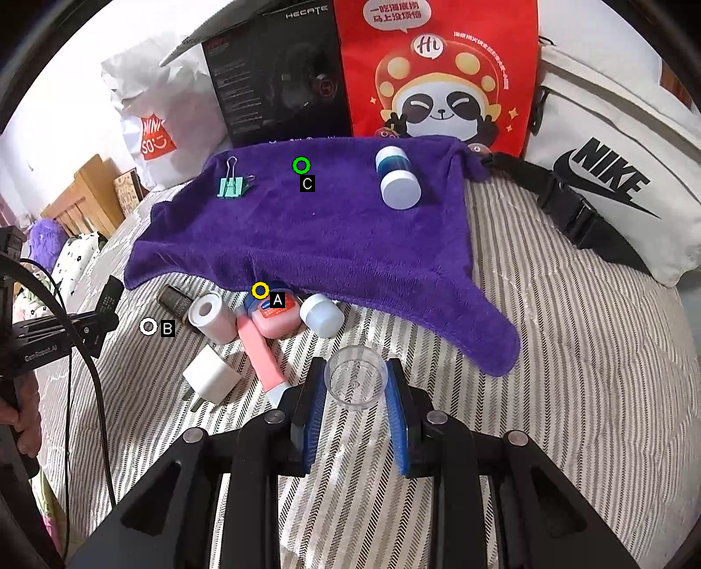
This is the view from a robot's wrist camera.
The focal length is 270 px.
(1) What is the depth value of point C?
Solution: 31.2 centimeters
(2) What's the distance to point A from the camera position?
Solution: 18.0 centimeters
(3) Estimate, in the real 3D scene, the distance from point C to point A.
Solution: 21.2 centimeters
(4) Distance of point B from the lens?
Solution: 20.3 centimeters
